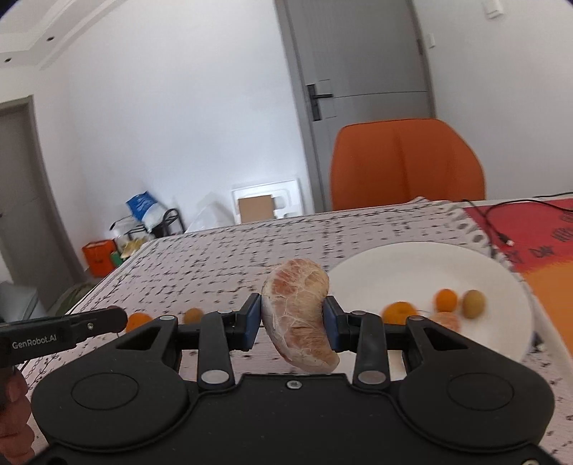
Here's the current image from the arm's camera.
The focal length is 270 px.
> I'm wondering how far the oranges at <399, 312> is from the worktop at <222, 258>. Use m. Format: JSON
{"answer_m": 0.31}
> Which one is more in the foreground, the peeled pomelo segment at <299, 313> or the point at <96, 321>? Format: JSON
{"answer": "peeled pomelo segment at <299, 313>"}
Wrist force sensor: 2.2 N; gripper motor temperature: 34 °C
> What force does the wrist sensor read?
The wrist force sensor reads 2.2 N.
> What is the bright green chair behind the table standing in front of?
The chair is orange, not green; it's in front of a grey door.
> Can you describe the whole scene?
A black gripper is over a table with a patterned covering, with a pale pinkish, speckled oblong item between its fingers. Small round orange and brown items sit on a white plate and on the table. Behind the table are a chair, pale walls and grey doors.
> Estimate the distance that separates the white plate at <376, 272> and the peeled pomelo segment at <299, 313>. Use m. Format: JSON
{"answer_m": 0.18}
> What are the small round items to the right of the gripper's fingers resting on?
They are resting on a white plate.
